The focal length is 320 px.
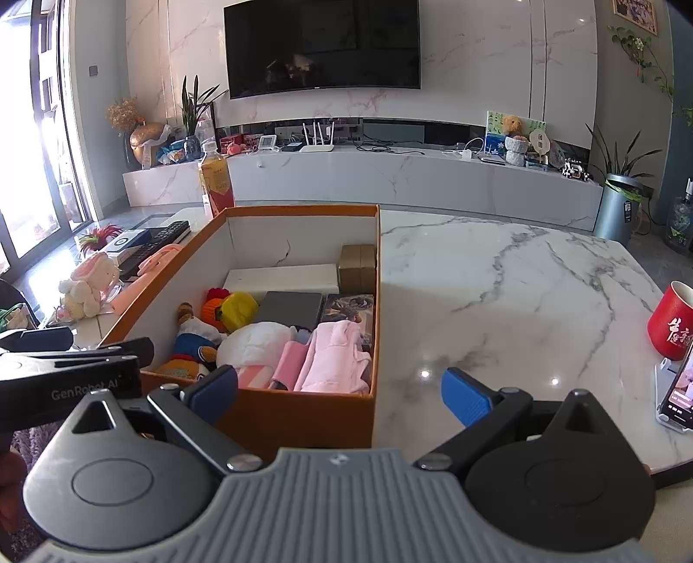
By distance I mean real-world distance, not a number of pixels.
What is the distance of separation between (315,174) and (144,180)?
4.589 ft

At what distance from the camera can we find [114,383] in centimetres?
12.5

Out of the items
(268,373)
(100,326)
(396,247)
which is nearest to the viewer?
(268,373)

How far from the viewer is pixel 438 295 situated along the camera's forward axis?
0.458 meters

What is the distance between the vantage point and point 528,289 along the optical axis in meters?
0.461

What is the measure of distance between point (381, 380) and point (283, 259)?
230mm

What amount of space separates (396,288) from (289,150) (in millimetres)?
1671

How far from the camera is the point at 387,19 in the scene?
1330 mm

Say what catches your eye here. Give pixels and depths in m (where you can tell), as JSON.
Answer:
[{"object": "propped phone", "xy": [680, 394]}, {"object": "red mug", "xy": [671, 323]}, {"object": "pink-and-white plush bunny", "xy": [89, 286], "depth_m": 0.404}, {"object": "orange drink bottle", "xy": [215, 180], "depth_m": 0.639}, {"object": "orange box", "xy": [303, 416], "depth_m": 0.176}]

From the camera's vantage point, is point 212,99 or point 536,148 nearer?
point 536,148

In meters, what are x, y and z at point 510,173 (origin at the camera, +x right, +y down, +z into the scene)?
(0.953, -0.666, 1.563)

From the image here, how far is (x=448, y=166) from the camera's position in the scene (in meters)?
1.643

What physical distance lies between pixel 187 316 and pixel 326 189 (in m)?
1.695

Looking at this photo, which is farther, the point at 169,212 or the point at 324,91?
the point at 169,212

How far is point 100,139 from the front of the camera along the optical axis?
1.868 metres

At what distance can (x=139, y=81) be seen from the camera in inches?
72.64

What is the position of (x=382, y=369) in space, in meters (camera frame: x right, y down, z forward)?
(0.045, 0.085, 0.350)

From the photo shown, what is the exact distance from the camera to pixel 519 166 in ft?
5.215
